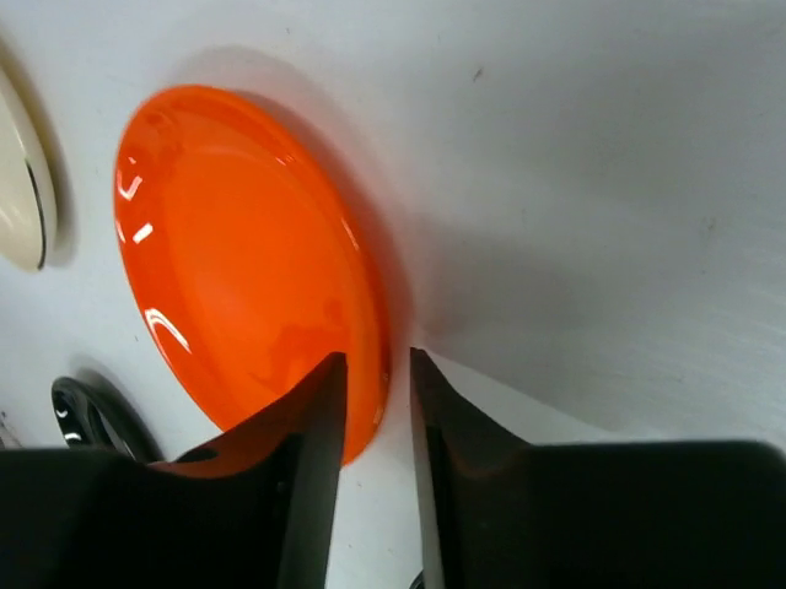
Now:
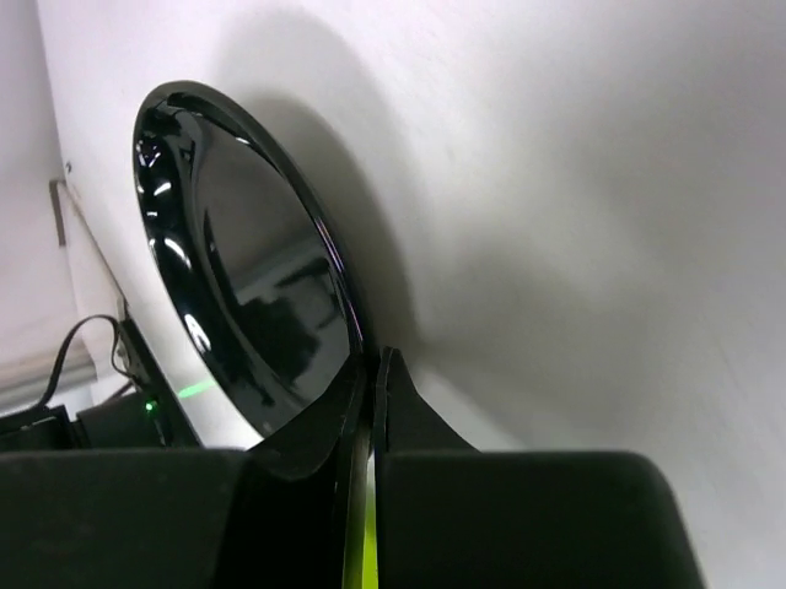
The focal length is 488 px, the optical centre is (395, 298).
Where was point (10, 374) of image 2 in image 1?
out of view
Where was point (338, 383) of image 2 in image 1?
on the gripper
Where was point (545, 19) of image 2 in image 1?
[138, 344]
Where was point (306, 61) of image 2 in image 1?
[93, 354]
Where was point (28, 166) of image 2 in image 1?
out of view
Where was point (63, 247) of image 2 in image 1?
hidden
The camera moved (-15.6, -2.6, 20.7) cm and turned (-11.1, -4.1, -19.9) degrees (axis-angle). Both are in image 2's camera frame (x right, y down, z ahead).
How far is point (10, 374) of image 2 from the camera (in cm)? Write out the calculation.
In image 1: out of view, so can't triangulate
Estimated depth: about 65.7 cm
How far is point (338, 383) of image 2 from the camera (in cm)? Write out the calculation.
In image 1: it moves with the camera, so can't triangulate
Estimated depth: about 11.3 cm
